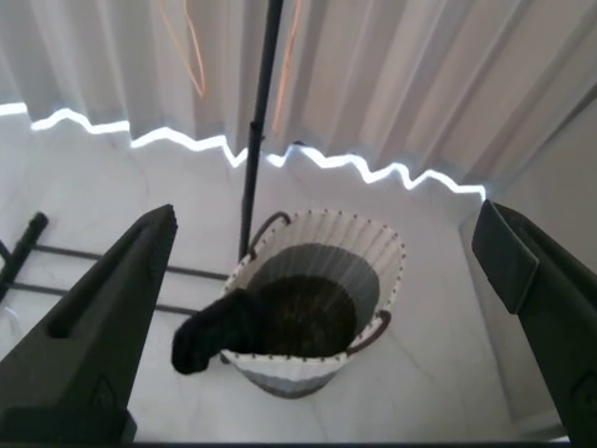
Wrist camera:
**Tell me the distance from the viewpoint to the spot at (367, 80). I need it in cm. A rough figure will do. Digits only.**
141

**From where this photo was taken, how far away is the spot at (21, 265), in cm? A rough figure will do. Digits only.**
125

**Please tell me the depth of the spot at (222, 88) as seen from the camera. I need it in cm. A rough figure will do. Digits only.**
143

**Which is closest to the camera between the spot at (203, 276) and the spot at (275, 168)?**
spot at (203, 276)

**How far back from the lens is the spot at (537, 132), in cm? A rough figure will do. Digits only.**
143

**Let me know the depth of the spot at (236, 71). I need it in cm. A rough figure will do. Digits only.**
133

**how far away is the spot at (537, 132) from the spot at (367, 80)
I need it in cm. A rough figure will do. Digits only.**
64

